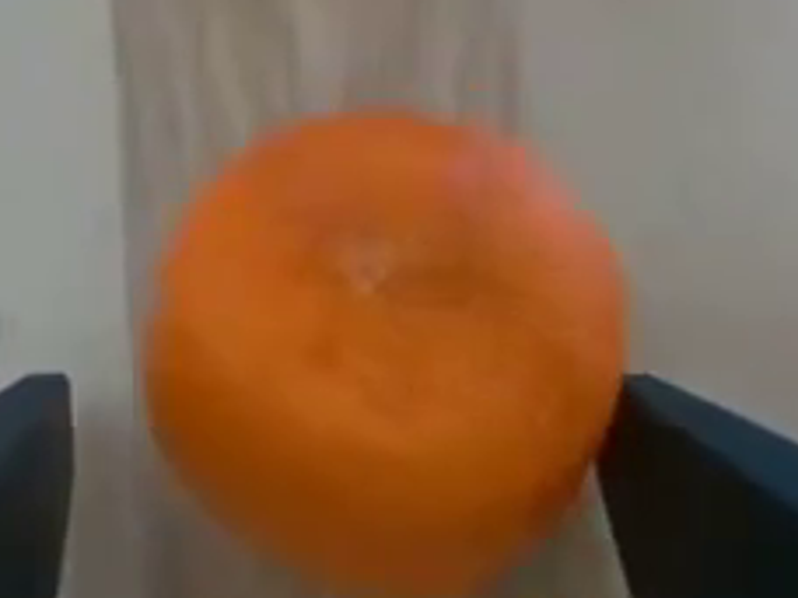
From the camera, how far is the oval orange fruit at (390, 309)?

10 centimeters

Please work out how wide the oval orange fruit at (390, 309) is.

4 centimeters

